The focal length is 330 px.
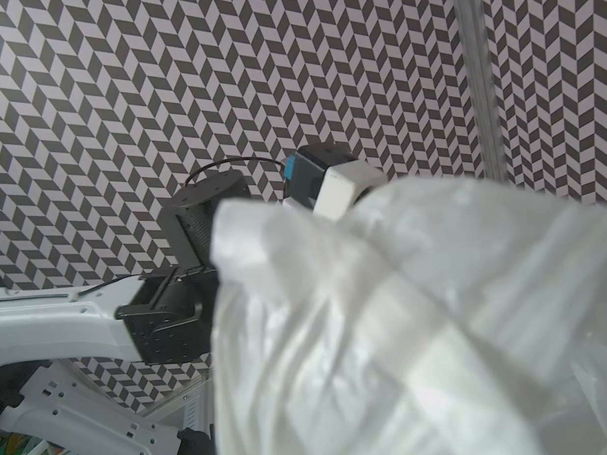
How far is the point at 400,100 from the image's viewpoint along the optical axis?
2.161 ft

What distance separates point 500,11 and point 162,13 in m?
0.543

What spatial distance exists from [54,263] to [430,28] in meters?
0.777

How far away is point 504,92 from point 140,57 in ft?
2.112

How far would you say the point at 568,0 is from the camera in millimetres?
490

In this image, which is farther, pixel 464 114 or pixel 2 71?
pixel 464 114

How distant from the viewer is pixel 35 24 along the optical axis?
444 millimetres

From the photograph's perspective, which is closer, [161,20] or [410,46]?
[161,20]

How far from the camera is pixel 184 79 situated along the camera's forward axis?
0.525 m

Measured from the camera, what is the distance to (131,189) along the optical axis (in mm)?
550

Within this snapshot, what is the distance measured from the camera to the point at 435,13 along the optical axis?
0.622m

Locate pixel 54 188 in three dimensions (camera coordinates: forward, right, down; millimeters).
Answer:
(515, -412, -60)

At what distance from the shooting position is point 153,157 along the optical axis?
54.6 cm

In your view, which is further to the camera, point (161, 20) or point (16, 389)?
point (161, 20)

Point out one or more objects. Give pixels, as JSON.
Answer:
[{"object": "plastic bag", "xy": [400, 347]}]

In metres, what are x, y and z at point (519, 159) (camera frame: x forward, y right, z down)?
(0.702, 0.427, -0.125)

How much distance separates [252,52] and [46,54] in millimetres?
302

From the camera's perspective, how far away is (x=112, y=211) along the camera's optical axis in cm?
55.2
